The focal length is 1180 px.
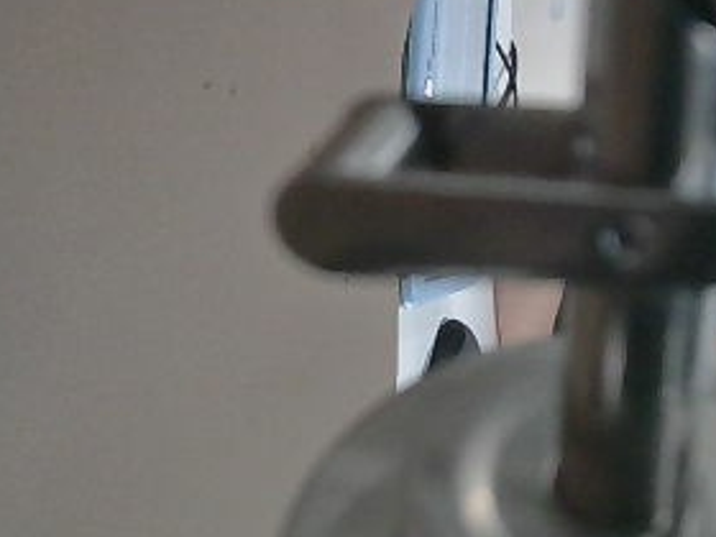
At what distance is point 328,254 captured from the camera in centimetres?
14.9

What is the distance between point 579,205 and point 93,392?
274 mm

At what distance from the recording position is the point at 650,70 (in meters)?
0.131

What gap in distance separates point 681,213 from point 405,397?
6.8 cm

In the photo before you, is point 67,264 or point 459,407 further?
point 67,264

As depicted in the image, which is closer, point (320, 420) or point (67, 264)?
point (67, 264)

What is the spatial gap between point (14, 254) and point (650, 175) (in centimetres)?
24.0

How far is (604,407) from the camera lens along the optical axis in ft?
0.485

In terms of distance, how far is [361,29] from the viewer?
567mm

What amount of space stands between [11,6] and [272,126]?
0.174 meters

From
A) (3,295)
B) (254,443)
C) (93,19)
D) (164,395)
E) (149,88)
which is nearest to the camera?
(3,295)

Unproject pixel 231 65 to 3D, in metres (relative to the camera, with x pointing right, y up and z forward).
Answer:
(-0.047, 0.076, 0.446)

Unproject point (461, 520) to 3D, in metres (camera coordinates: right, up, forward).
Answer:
(0.014, -0.034, 0.160)

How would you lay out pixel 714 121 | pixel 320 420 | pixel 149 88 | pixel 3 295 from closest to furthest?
1. pixel 714 121
2. pixel 3 295
3. pixel 149 88
4. pixel 320 420

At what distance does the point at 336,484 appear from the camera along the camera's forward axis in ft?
0.583

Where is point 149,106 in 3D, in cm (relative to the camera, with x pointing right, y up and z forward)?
(-6.8, 5.4, 39.4)

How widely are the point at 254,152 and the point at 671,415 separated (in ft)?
1.122

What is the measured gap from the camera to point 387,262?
0.482ft

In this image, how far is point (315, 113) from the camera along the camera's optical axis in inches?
20.78

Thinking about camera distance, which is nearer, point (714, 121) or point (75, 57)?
point (714, 121)

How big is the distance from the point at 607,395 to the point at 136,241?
0.892 ft

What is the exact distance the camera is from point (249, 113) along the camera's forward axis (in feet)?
1.524

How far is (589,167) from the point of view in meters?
0.141
